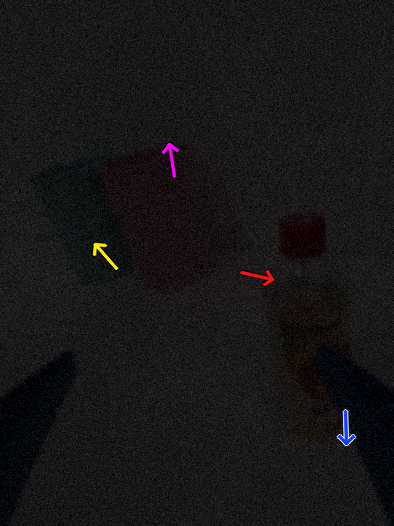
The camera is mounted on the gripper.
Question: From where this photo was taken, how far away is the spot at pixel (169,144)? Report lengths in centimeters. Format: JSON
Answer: {"result_cm": 59.0}

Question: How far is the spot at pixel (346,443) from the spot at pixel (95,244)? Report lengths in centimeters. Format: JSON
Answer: {"result_cm": 49.1}

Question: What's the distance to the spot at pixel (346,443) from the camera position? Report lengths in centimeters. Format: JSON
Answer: {"result_cm": 28.5}

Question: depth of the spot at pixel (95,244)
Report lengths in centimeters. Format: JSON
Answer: {"result_cm": 60.0}

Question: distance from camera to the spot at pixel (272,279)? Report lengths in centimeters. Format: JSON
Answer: {"result_cm": 24.6}

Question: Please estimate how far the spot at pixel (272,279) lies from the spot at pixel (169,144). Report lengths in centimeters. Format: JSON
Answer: {"result_cm": 42.8}

